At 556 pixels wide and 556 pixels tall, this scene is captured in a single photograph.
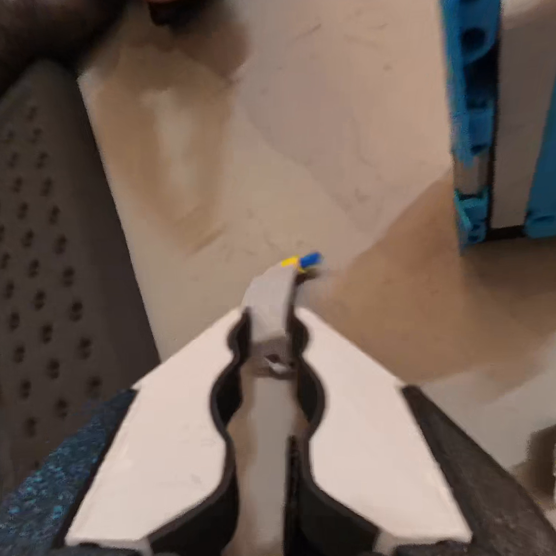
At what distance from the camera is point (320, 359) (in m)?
0.102

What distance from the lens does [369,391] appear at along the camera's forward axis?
0.294 ft

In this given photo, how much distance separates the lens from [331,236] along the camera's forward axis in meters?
0.172

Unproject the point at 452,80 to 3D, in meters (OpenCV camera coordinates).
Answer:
(0.027, -0.029, 0.068)

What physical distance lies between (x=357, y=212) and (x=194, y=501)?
133 millimetres

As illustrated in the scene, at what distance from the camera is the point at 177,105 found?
0.792ft

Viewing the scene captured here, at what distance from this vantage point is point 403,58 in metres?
0.184

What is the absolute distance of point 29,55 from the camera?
28.8 centimetres

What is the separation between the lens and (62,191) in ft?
0.763

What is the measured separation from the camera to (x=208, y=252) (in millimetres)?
199

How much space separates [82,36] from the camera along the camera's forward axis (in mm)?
290

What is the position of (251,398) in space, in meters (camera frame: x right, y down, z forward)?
(-0.012, 0.053, 0.162)

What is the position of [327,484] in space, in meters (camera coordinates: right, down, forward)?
(0.009, 0.038, 0.066)
